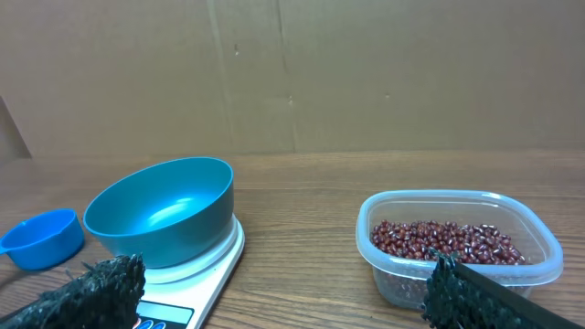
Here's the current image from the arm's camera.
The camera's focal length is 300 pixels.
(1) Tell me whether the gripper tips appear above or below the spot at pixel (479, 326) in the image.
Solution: In the image, the gripper tips are above the spot at pixel (479, 326).
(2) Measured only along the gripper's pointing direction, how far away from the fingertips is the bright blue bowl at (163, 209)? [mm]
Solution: 275 millimetres ahead.
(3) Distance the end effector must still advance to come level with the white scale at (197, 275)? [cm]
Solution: About 16.9 centimetres along the axis.
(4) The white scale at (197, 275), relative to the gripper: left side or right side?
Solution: Hmm, left.
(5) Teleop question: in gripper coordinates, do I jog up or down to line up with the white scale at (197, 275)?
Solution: To aim directly at the white scale at (197, 275), the end effector must shift, in its own frame, down.
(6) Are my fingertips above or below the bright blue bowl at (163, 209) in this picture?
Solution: The fingertips appear below the bright blue bowl at (163, 209) in the picture.
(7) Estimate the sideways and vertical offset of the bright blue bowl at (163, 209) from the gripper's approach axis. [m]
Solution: The gripper should go 0.179 metres to the left and 0.159 metres down.
